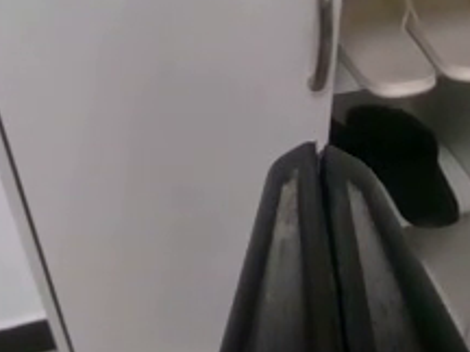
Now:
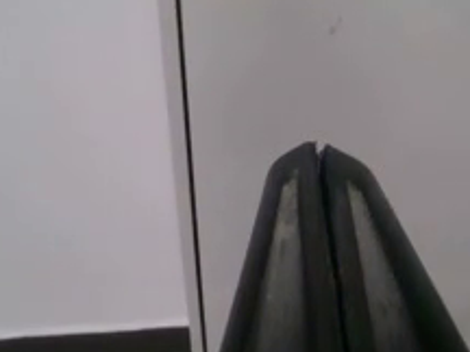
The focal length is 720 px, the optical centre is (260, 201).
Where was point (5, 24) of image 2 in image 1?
out of view
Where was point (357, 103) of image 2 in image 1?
[146, 52]
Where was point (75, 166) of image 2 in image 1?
out of view
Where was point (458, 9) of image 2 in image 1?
out of view
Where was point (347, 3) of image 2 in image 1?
out of view
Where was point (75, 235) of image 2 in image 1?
out of view
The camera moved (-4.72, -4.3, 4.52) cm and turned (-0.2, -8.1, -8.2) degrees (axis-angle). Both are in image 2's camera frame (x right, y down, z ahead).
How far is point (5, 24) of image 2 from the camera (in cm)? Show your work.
Match in image 1: out of view, so can't triangulate
Depth by eye ~ 64.1 cm
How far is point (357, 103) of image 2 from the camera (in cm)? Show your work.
Match in image 1: (146, 52)
Lens distortion: small
With the camera's turn undone = (146, 52) rotated by (0.2, 8.1, 8.2) degrees = (271, 44)
Shift in x = 271 - 357 = -86 px
Pixels from centre = 271 - 260 = 11 px
Depth = (focal length * move right - pixels from centre * move ahead) / shift = (720 * (-4.72) - 11 * 4.52) / (-86) = (-3398.4 - 49.72) / (-86) = -3448.12 / (-86) = 40.1 cm
